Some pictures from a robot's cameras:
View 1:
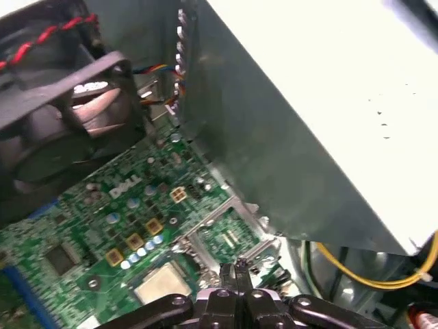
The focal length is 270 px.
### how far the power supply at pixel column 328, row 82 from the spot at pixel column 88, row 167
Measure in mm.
146 millimeters.

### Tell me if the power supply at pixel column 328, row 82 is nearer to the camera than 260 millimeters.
Yep.

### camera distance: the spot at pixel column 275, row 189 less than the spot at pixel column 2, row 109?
Nope.

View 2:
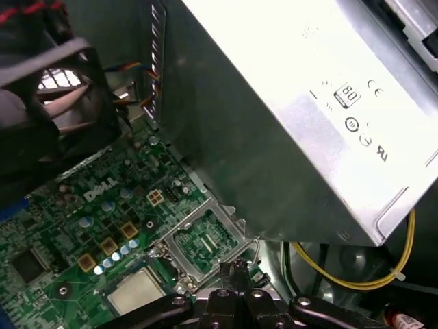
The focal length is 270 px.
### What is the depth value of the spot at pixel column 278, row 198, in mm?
143 millimeters.

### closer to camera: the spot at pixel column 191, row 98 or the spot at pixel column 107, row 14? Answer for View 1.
The spot at pixel column 107, row 14.

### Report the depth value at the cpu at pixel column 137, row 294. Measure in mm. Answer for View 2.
199 millimeters.

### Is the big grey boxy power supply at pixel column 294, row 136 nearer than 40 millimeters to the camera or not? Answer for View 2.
Nope.

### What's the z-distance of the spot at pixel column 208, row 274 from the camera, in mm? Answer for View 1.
218 millimeters.

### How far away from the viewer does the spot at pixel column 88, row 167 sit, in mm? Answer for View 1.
171 millimeters.

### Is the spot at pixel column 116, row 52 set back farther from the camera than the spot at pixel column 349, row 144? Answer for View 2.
Yep.

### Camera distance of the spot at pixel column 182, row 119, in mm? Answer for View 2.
188 millimeters.

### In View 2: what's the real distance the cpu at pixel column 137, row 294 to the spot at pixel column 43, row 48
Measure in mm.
172 millimeters.

